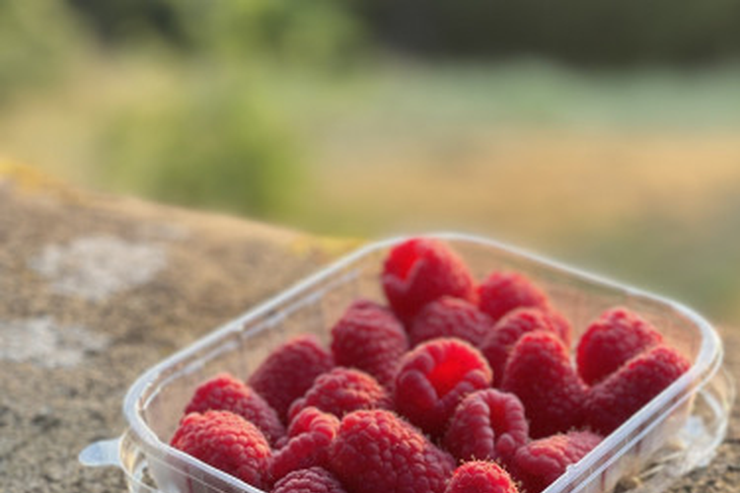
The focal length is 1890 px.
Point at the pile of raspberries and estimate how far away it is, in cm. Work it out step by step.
Location: (429, 405)
Edge pixels: (172, 444), (677, 353)
Size in pixels = √((677 - 172)² + (444 - 353)²) = 513 px
Physical size ≈ 12.9 cm
Depth = focal length × physical size / size in pixels = 1890 × 12.9 / 513 = 47.5 cm
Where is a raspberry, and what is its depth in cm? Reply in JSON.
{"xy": [389, 464], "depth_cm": 44.1}
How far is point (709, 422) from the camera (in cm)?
51.0
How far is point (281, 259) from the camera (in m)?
0.624
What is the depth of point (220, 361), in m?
0.514
